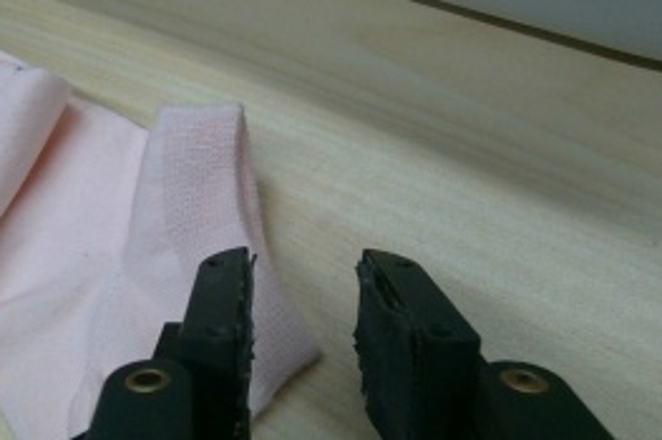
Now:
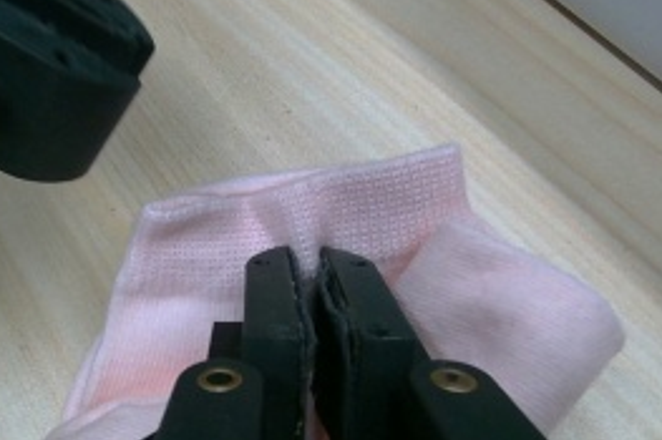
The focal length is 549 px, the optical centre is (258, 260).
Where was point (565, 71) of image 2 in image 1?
out of view
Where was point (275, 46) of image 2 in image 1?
out of view
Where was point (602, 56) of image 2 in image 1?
out of view
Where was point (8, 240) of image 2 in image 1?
out of view
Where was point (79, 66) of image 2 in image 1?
on the gripper
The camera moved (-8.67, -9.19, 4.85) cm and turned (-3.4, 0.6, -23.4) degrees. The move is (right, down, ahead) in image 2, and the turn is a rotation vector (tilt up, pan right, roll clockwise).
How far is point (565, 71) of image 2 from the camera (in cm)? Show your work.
Match in image 1: out of view, so can't triangulate
Depth: about 14.4 cm
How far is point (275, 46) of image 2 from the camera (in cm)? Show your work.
Match in image 1: out of view, so can't triangulate
Depth: about 15.6 cm
